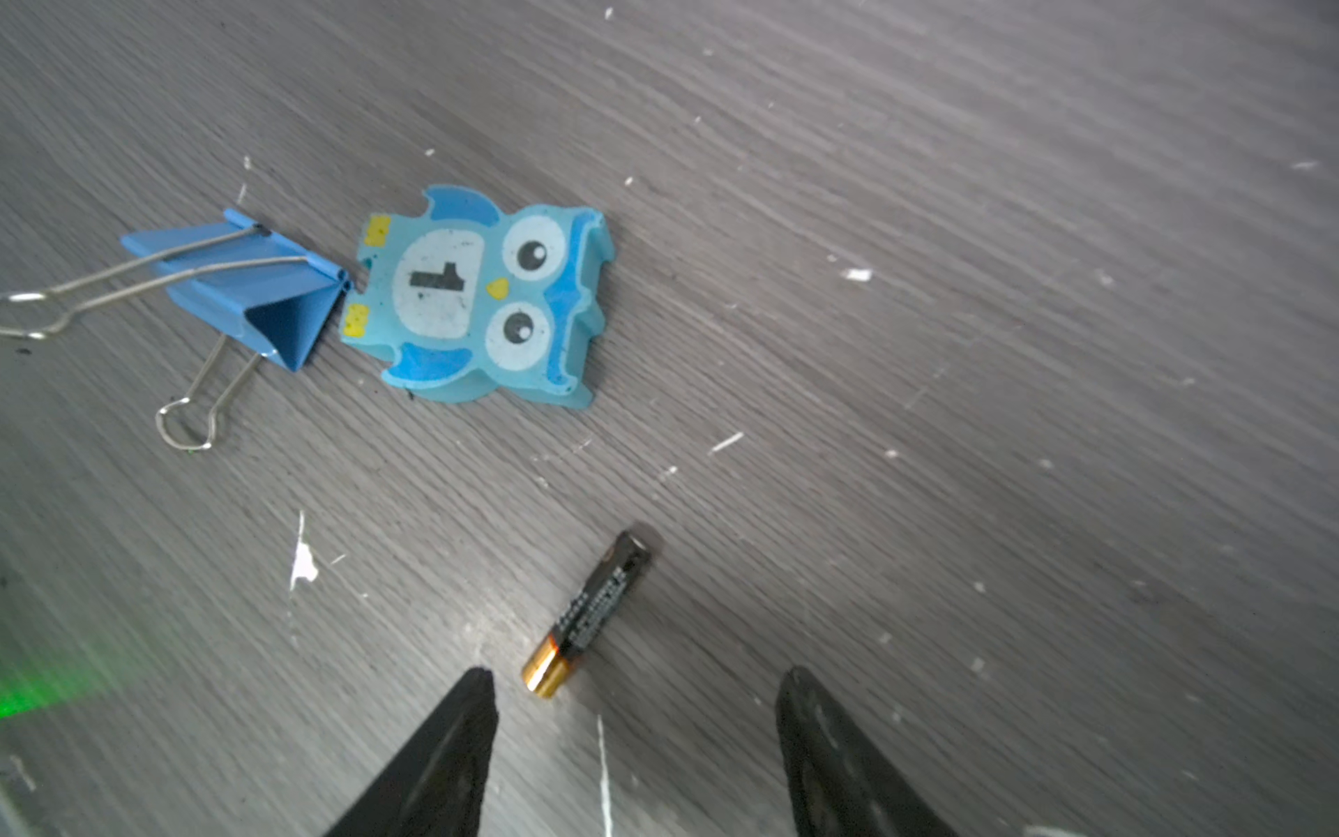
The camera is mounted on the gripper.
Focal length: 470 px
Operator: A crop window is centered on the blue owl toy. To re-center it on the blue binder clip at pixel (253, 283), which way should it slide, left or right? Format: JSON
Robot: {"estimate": "left"}
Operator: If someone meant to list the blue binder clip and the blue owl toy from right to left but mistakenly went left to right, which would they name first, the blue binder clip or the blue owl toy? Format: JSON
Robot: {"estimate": "the blue binder clip"}
